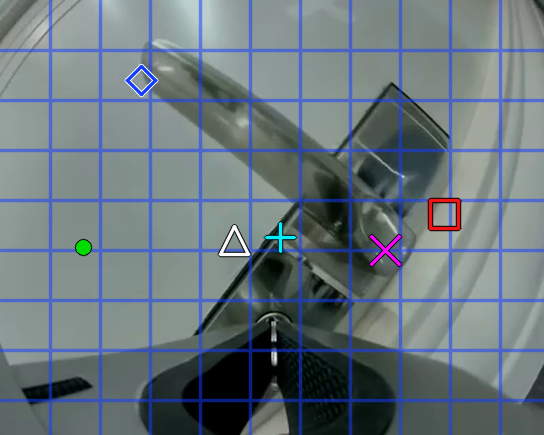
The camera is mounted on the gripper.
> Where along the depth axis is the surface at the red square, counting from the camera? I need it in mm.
~117 millimetres
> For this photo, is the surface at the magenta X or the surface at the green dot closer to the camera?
the surface at the magenta X
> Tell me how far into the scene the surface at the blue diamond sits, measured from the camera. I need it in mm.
~134 millimetres
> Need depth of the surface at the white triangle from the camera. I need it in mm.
~128 millimetres
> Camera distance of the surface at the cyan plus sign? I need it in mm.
~116 millimetres
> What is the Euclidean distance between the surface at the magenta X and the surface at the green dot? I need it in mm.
~195 millimetres
